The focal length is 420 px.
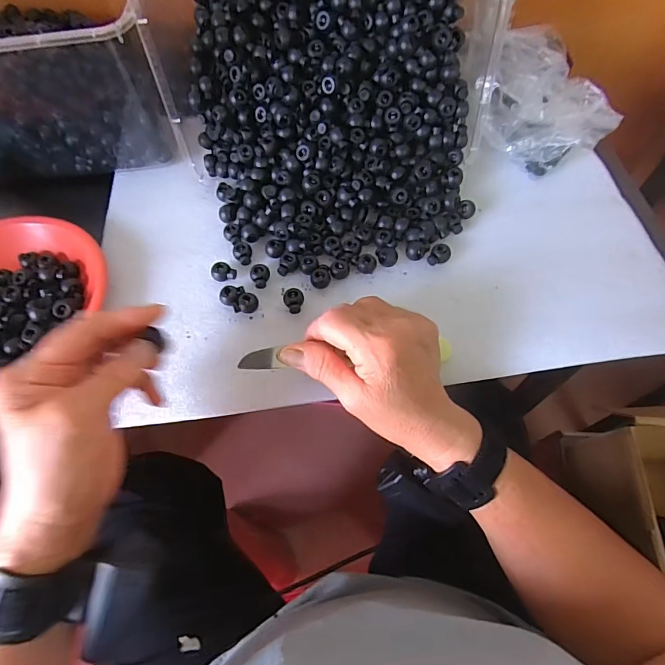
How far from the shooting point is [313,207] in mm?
398

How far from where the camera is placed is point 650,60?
0.657 m

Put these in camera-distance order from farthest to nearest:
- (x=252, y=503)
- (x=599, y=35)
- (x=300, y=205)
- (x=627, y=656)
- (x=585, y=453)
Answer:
(x=252, y=503), (x=599, y=35), (x=585, y=453), (x=300, y=205), (x=627, y=656)

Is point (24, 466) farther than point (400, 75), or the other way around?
point (400, 75)

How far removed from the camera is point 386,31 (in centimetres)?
40.4

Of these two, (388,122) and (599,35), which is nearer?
(388,122)

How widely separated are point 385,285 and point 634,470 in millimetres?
335

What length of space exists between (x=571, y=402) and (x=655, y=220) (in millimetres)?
510

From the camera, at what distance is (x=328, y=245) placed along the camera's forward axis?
392mm

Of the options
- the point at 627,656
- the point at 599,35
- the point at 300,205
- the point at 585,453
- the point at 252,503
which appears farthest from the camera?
the point at 252,503

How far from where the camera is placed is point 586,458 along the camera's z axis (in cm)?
48.6

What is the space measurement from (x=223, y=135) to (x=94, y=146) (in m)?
0.139

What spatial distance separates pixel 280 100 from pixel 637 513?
55.2 cm

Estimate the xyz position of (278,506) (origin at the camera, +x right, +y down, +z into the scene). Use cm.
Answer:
(-12.4, 39.7, 96.2)

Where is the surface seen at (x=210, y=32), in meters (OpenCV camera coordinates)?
(-0.116, -0.284, 0.398)

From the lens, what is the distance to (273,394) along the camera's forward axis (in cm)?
33.9

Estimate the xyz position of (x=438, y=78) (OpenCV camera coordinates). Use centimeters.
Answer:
(10.3, -24.6, 40.7)

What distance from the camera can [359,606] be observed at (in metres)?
0.307

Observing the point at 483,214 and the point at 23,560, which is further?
the point at 483,214

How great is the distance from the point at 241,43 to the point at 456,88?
208 millimetres

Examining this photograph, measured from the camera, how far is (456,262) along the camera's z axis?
0.384 meters

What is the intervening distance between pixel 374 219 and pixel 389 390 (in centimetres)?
18.6

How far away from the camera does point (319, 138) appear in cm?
41.0
